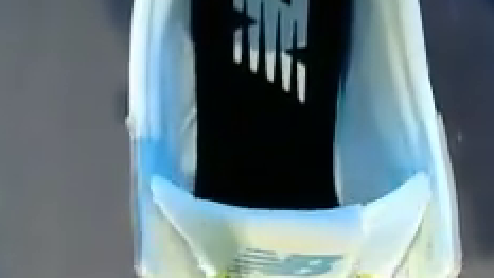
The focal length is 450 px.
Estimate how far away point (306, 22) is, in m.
0.17
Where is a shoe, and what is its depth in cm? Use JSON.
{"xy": [287, 136], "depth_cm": 17.8}
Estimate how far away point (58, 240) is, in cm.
23.5
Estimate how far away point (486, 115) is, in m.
0.21
